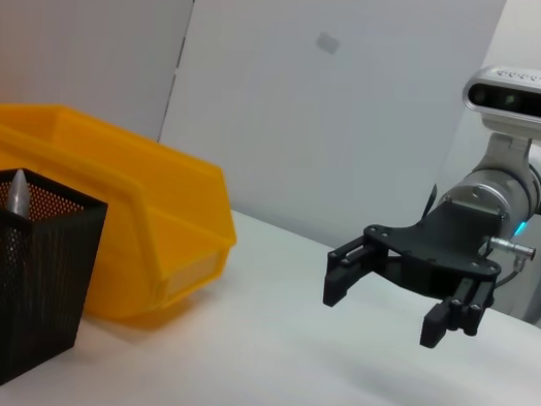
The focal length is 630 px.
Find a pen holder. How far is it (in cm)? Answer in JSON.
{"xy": [24, 269], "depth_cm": 36.2}
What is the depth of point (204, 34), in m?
0.90
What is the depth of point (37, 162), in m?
0.48
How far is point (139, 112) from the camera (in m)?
0.85
